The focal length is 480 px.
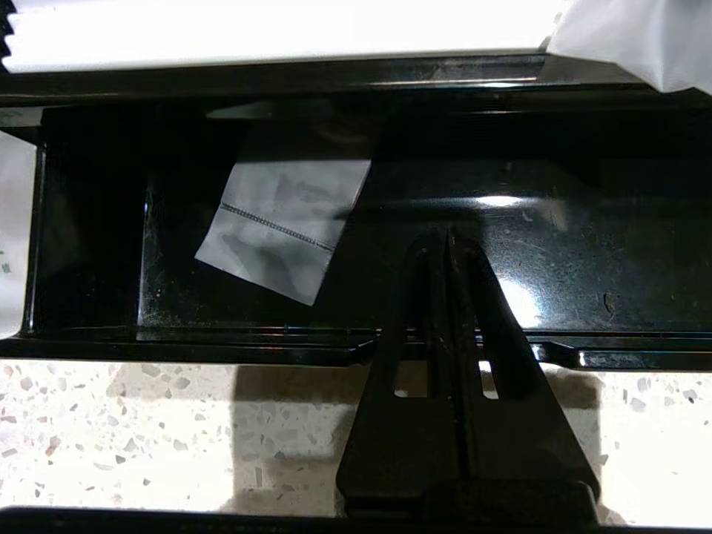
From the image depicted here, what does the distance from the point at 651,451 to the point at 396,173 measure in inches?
4.57

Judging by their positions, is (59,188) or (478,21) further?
(59,188)

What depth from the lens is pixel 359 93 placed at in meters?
0.096

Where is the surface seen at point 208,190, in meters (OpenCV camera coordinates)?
(-0.047, -0.024, 0.159)

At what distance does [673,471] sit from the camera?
0.134 metres

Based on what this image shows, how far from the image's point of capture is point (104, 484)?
16.3 cm

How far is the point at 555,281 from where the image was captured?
5.60 inches

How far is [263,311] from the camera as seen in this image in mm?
157

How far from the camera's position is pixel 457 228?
5.82 inches

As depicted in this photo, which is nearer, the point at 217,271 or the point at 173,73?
the point at 173,73

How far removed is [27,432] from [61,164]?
99 millimetres

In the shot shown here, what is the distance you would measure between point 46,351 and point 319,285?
72 millimetres

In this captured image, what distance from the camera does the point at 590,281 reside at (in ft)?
0.460

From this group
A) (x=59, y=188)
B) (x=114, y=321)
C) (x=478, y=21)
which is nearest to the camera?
(x=478, y=21)

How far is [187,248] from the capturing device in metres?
0.161

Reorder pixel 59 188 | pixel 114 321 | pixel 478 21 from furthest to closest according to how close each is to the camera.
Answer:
pixel 114 321 → pixel 59 188 → pixel 478 21

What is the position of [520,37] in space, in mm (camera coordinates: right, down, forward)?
(32, -44, 89)

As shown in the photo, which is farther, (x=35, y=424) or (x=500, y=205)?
(x=35, y=424)

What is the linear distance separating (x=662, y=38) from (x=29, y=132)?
13.7 cm

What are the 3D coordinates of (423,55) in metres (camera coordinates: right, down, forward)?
(0.013, -0.042, 0.094)

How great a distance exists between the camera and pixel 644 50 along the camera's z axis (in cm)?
7.7

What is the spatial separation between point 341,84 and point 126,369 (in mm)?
125
